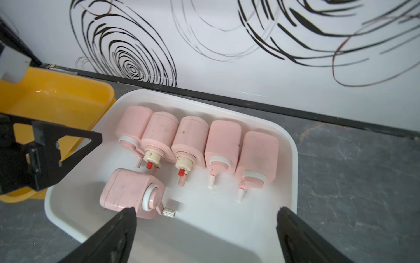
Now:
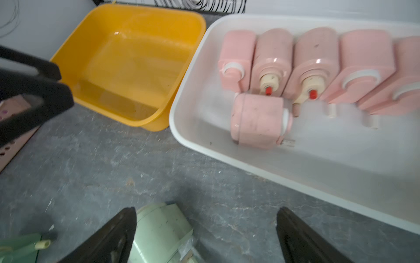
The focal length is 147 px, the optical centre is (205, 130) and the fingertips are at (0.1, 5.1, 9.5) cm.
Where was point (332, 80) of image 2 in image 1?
[203, 158]
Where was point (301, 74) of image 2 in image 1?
[175, 153]
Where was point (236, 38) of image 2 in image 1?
[132, 114]
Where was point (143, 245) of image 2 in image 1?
out of view
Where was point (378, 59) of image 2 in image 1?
[226, 149]
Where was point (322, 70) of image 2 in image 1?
[187, 153]
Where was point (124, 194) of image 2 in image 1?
out of view
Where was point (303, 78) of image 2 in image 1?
[176, 156]
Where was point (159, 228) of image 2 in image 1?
out of view
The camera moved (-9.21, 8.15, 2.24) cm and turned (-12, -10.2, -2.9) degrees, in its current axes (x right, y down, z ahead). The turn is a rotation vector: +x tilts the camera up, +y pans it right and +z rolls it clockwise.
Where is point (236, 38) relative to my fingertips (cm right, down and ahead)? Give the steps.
In image 1: (132, 114)
Lens distortion: small, but non-square pixels can throw off triangulation
Depth ≈ 23.8 cm
Right of the camera ≈ 5.0 cm
Down from the camera ≈ -14.0 cm
Offset = (right, down, depth) - fingertips = (5.0, -14.0, 23.8) - (0.1, 5.1, 9.5) = (4.9, -19.1, 14.3) cm
Between the fingers? no
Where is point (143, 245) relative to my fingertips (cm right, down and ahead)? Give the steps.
In image 1: out of view, so can't triangulate
Depth ≈ 16.1 cm
Right of the camera ≈ -6.8 cm
Down from the camera ≈ 11.8 cm
Offset = (right, down, depth) - fingertips = (-6.8, 11.8, 16.1) - (0.1, 5.1, 9.5) = (-6.9, 6.7, 6.6) cm
Between the fingers? no
